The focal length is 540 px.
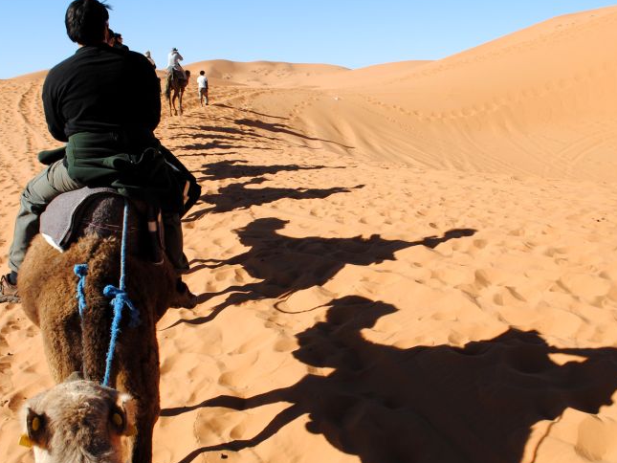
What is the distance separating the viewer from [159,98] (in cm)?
335

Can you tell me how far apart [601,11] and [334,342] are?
60856 millimetres

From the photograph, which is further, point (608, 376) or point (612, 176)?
point (612, 176)

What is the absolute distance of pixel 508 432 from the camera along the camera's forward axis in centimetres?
285

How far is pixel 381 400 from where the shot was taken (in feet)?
10.8

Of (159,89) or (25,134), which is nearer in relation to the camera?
(159,89)

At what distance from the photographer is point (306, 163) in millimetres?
12680

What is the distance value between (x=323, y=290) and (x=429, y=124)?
59.4 feet

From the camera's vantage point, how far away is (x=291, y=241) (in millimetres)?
6511

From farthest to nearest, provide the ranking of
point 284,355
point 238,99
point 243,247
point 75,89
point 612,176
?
point 238,99, point 612,176, point 243,247, point 284,355, point 75,89

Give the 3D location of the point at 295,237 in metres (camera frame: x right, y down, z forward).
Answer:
(-0.16, 0.07, 6.65)

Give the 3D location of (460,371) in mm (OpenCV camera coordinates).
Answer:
(971, 891, 3429)

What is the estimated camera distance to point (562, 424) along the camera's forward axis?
281cm

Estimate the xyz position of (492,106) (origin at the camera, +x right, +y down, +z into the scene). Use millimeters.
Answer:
(8071, -5483, 23230)

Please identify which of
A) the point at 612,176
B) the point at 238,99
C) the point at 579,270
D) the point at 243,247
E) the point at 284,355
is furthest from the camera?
the point at 238,99

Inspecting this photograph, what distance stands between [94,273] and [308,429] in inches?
58.7

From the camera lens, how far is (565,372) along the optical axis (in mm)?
3294

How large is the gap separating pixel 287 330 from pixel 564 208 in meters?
4.59

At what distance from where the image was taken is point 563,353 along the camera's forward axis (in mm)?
3520

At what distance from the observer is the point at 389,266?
212 inches

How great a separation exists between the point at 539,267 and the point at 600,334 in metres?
1.27

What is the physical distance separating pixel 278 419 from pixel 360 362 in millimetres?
767

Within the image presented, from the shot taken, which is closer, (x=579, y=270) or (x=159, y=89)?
(x=159, y=89)
